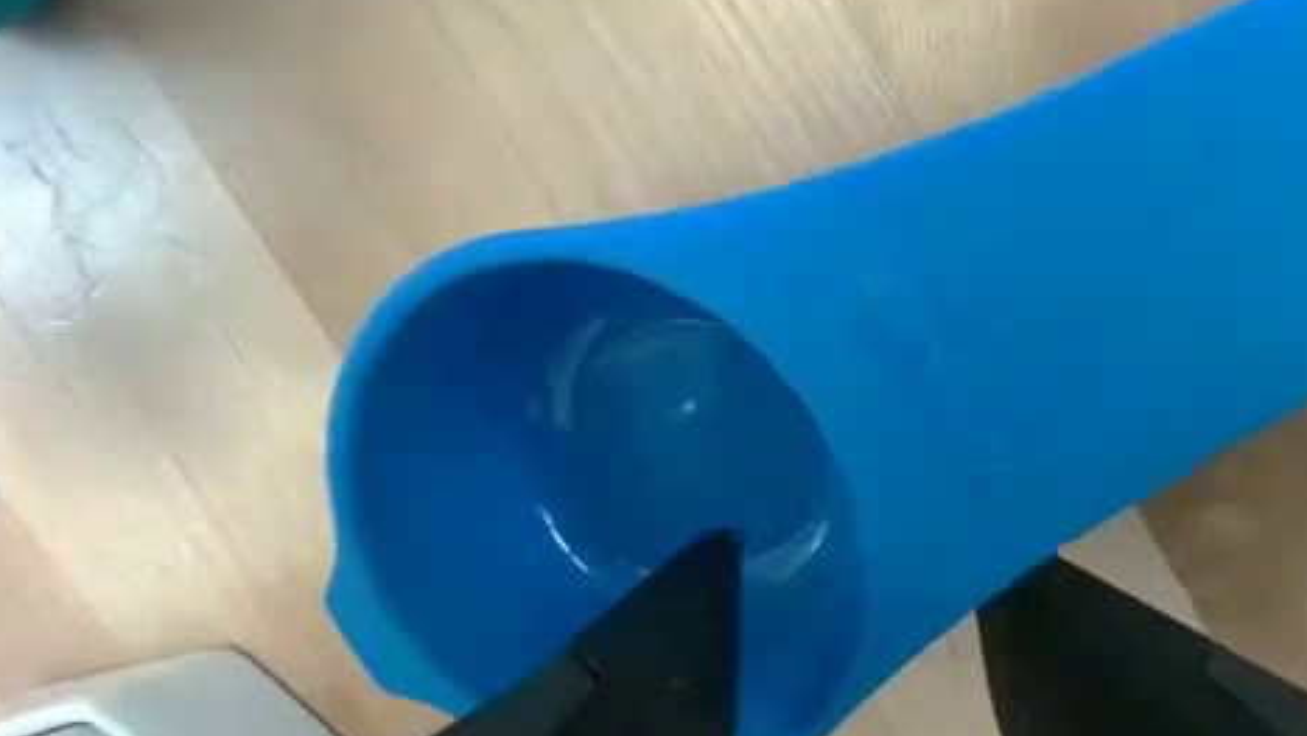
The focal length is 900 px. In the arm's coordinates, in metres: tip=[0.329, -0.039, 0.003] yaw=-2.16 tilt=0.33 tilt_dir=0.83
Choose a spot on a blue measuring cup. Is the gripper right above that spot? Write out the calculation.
Blue measuring cup: pixel (731, 449)
Going straight down, the gripper lands at: (898, 516)
Error right in the image ≈ -0.023 m
Error up in the image ≈ 0.009 m
Image right, in the arm's axes = (cos(yaw), sin(yaw)) = (cos(-2.16), sin(-2.16)) = (-0.556, -0.831)
Image up, in the arm's axes = (-sin(yaw), cos(yaw)) = (0.831, -0.556)
Move = error right × image right + error up × image up = -0.023 × (-0.556, -0.831) + 0.009 × (0.831, -0.556) = (0.020, 0.014) m
Target = tip + move = (0.329, -0.039) + (0.020, 0.014) = (0.349, -0.025) m
Length of the move = √(0.020² + 0.014²) = 0.024 m
Lined up (within 0.02 m)? 0.024 ≥ 0.02, so no
